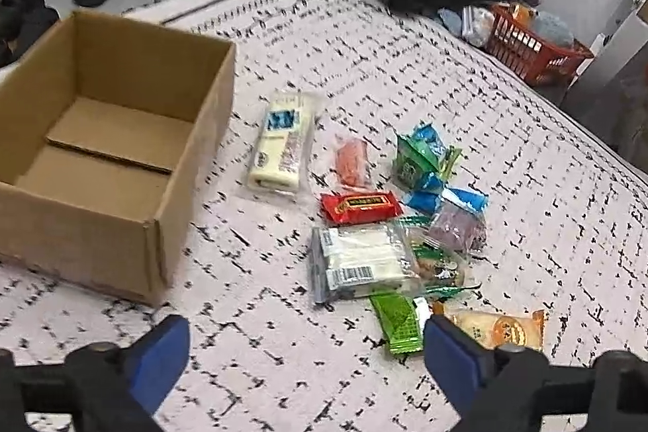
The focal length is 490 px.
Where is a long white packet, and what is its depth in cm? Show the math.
Position in the image: (283, 145)
Edge pixels: (260, 136), (309, 147)
Size in the image = √((309 − 260)² + (147 − 136)²) = 50 px
Real size ≈ 4.5 cm
Distance = focal length × real size ÷ size in the image = 490 × 4.5 ÷ 50 = 44.1 cm
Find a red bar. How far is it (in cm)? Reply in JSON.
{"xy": [359, 206], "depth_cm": 41.2}
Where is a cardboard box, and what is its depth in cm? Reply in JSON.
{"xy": [61, 221], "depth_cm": 25.4}
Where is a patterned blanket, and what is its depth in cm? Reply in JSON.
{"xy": [545, 135], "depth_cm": 59.0}
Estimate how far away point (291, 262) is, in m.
0.38
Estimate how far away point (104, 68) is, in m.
0.41
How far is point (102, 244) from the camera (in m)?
0.27
